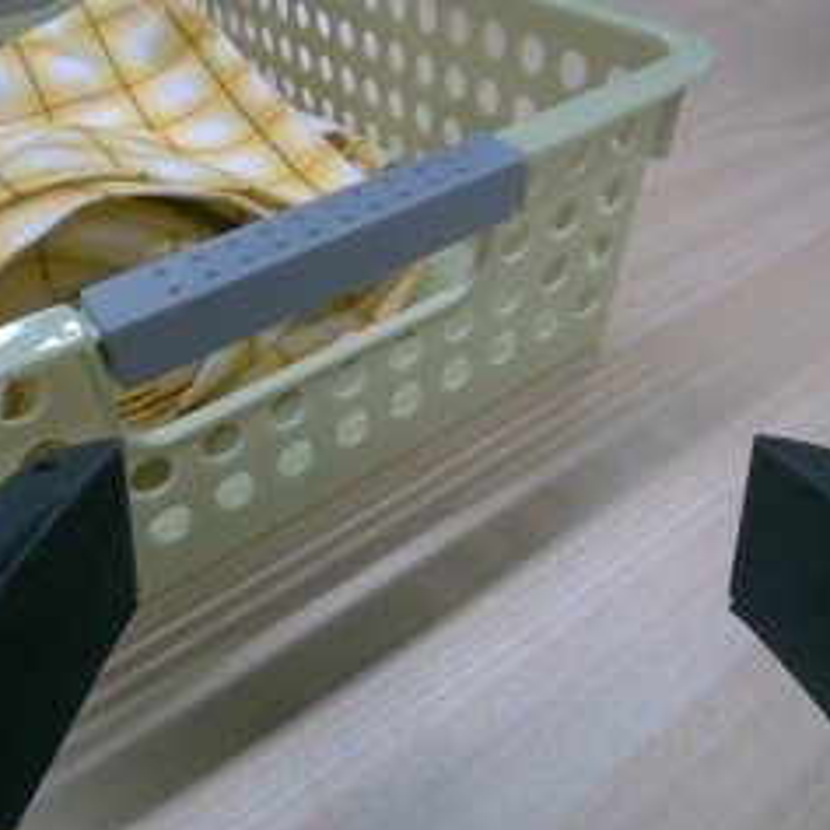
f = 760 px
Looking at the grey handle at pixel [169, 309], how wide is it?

1.5 centimetres

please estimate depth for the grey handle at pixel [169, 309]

10.8 centimetres

